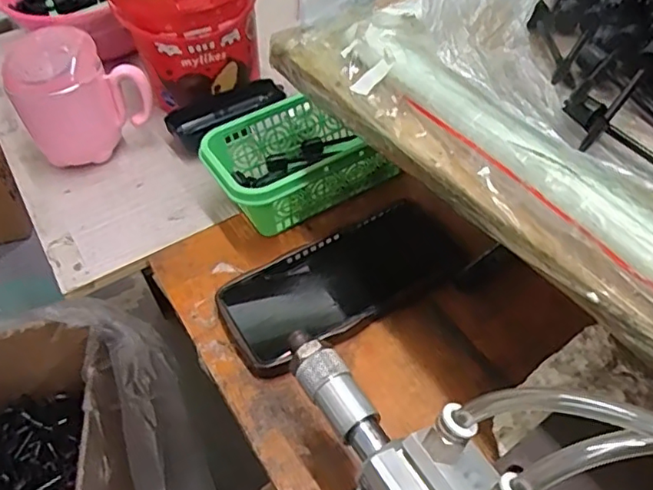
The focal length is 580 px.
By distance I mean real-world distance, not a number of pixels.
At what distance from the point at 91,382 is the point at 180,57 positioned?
39.0 centimetres

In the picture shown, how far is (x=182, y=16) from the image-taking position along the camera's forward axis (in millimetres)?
486

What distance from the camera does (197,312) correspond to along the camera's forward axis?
1.317 ft

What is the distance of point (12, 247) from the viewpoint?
149.3cm

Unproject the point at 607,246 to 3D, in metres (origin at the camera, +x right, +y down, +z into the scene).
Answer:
(0.105, 0.001, 0.219)

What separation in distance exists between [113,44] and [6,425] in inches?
20.92

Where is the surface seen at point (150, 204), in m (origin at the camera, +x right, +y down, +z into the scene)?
(-0.146, -0.034, 0.487)

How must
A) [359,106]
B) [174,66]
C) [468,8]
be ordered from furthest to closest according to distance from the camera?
[174,66] → [359,106] → [468,8]

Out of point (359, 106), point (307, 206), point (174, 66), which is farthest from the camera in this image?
point (174, 66)

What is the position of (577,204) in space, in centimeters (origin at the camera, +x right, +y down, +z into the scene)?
(9.9, -1.6, 23.1)

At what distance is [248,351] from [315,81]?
0.570ft

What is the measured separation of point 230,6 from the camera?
1.638 feet

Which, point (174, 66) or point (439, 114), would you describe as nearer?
point (439, 114)

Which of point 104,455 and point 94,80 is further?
point 104,455

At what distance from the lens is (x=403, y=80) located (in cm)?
31.5

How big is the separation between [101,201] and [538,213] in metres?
0.376

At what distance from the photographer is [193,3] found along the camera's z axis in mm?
479

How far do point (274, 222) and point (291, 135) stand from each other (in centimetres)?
9.0

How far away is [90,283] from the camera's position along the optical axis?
0.442 metres

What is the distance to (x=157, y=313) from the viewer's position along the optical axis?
131.1 centimetres

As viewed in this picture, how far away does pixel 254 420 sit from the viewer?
0.342 meters

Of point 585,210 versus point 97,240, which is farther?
point 97,240

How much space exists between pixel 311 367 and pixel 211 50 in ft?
1.129
